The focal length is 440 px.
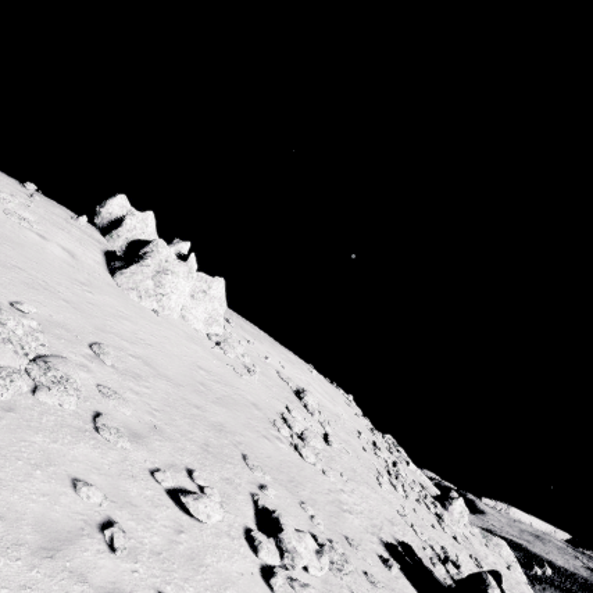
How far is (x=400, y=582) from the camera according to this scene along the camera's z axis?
47.2 ft

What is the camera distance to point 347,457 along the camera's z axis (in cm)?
2387

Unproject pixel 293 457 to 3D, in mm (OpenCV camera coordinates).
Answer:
(-97, 6674, 17546)

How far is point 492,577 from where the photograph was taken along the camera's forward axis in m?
15.7

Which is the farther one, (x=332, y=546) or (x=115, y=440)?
(x=332, y=546)

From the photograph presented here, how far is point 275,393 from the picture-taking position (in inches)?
931

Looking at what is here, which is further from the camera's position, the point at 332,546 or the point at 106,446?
the point at 332,546

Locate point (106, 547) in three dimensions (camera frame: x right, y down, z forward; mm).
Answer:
(-3299, 4391, 7352)

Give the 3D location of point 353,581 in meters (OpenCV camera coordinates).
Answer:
(1.63, 8.15, 11.73)

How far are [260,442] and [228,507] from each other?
541cm

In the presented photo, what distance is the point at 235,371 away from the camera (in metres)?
21.6

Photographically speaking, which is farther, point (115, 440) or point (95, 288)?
point (95, 288)

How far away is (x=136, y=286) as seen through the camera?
2069 centimetres

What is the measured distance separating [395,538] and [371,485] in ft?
15.6

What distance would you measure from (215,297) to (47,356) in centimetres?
1433

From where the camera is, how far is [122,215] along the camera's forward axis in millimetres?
26873

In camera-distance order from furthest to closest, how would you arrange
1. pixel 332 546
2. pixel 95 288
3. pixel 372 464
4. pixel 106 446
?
pixel 372 464 → pixel 95 288 → pixel 332 546 → pixel 106 446

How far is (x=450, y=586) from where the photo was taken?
17.4m

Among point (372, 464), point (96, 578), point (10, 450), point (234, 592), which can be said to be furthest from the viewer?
point (372, 464)

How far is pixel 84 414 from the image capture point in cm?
1034

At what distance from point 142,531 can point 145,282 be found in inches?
555

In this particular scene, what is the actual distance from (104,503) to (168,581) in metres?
1.88

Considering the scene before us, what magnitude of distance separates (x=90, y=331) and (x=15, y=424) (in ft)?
20.3
